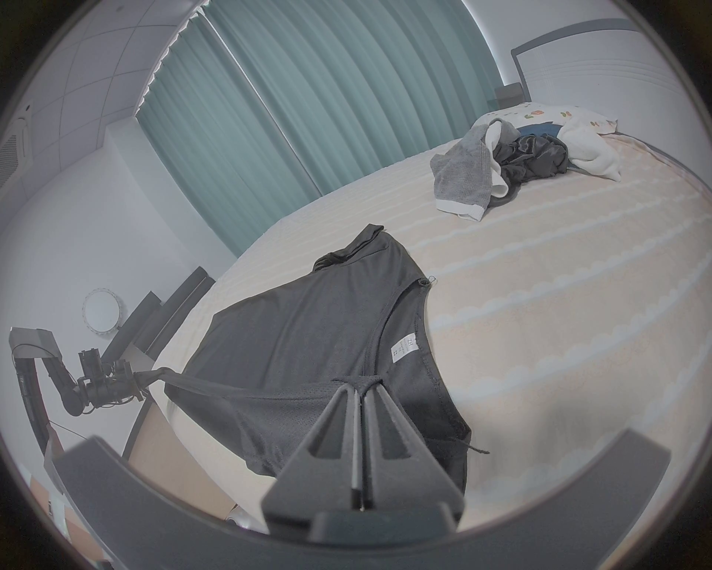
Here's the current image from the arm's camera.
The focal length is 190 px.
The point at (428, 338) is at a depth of 18.4 cm.
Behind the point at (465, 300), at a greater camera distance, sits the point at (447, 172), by 13.2 cm.
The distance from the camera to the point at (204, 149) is 140.2 cm.
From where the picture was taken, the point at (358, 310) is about 25.6 cm away.
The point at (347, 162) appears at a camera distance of 141.5 cm.
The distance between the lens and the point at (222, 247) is 223.1 cm.
